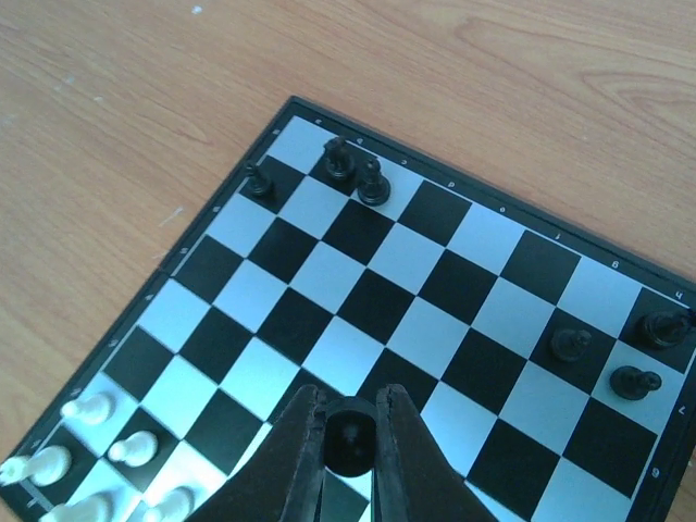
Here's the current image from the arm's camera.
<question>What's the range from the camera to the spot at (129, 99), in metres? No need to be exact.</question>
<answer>0.32 metres</answer>
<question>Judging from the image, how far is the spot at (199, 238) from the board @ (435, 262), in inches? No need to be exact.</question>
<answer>5 inches</answer>
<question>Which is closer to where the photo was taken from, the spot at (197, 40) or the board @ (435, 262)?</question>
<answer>the board @ (435, 262)</answer>
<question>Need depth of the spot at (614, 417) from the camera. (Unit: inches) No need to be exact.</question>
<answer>8 inches</answer>
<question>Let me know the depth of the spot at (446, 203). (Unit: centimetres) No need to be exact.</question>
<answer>24 centimetres</answer>
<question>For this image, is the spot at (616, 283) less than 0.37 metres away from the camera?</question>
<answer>yes</answer>
